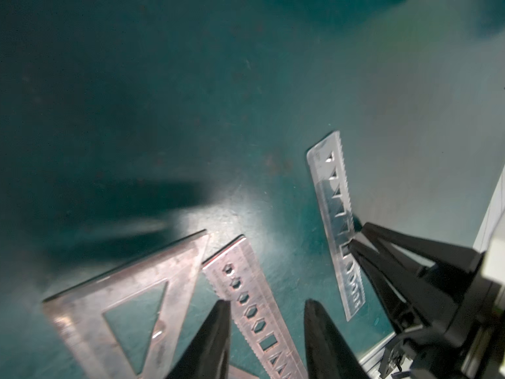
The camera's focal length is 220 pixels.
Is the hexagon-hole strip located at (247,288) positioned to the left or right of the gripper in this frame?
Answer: Left.
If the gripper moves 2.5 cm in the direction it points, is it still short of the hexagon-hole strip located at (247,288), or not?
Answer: Yes.
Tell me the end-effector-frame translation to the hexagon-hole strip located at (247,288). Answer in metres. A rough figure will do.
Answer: Left: 0.02 m, down: 0.03 m and forward: 0.04 m.
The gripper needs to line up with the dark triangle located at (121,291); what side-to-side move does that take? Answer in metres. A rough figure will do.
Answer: Left: 0.07 m.
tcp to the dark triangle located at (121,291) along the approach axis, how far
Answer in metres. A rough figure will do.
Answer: 0.01 m.
